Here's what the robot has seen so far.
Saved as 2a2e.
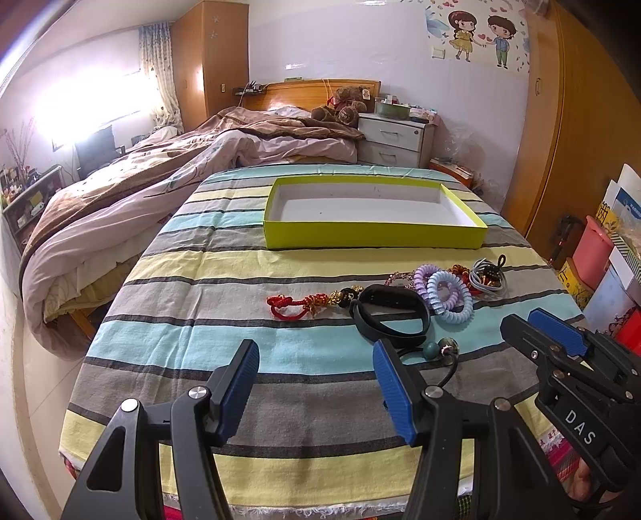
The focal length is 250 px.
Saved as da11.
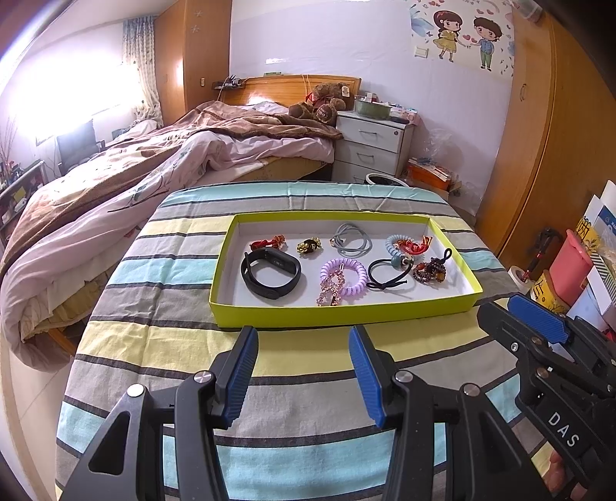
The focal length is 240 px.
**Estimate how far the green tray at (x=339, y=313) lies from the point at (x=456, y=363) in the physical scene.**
Roughly 13.0 centimeters.

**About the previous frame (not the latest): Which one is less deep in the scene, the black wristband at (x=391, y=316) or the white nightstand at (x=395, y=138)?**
The black wristband.

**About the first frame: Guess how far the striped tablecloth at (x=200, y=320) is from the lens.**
It's about 19.0 centimeters away.

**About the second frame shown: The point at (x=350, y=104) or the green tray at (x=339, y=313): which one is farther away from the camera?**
The point at (x=350, y=104), I'd say.

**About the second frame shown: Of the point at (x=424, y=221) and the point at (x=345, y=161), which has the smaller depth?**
The point at (x=424, y=221) is nearer the lens.

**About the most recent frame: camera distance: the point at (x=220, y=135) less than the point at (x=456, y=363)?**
No

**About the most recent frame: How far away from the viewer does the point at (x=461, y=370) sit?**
Looks like 17.5 centimeters.

